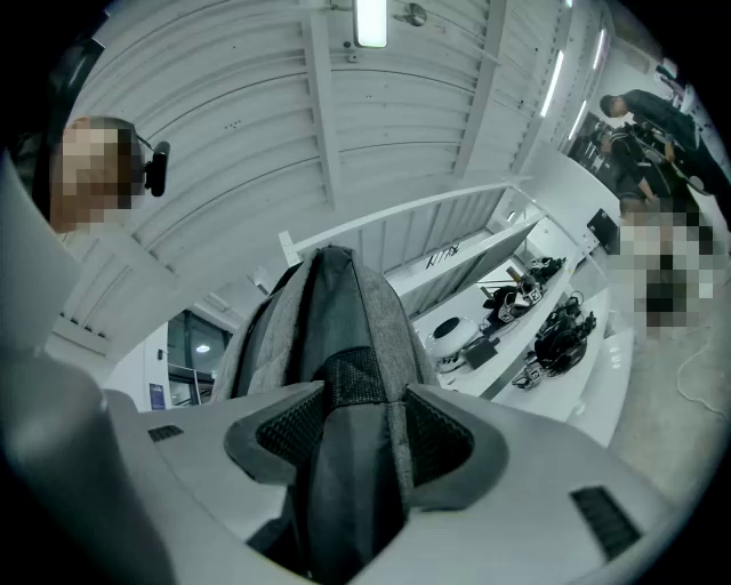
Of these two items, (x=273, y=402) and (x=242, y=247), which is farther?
(x=242, y=247)

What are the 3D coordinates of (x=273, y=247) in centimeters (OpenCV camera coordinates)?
(-103.1, -49.8, 175.4)

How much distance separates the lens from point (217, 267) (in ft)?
4.964

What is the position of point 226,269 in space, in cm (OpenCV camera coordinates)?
(-153.4, -25.5, 159.0)

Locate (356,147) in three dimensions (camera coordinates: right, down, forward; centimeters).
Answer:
(-8.9, -132.8, 132.0)

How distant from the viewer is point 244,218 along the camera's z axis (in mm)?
1360

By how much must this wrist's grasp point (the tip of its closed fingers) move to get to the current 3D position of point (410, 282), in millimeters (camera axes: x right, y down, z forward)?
(197, -94, 626)

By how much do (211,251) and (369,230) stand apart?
1652 mm

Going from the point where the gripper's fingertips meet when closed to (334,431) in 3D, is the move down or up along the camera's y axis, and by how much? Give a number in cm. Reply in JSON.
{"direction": "down", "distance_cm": 3.5}

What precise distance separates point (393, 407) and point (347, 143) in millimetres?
1822

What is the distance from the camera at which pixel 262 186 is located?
4.050 ft

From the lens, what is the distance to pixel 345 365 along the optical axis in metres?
0.108

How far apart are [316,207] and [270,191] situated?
1.636 ft

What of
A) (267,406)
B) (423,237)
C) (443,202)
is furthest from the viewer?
(423,237)

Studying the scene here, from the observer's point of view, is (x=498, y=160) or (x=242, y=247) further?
(x=498, y=160)

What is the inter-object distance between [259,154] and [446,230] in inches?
62.29

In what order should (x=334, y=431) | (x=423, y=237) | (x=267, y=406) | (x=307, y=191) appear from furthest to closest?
(x=307, y=191)
(x=423, y=237)
(x=334, y=431)
(x=267, y=406)

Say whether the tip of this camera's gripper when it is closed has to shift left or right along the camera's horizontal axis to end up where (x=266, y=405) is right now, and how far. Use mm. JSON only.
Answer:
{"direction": "left", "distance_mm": 38}

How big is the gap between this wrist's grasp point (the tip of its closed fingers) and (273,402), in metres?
0.054

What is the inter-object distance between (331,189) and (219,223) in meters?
1.090

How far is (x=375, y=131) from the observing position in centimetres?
125.3

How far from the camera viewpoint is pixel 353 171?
4.940ft

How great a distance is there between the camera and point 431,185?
82.26 inches

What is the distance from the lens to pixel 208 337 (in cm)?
318.6

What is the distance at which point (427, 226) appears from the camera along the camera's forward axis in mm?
1075

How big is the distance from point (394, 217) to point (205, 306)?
4.254 metres

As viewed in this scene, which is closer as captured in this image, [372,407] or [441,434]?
[441,434]
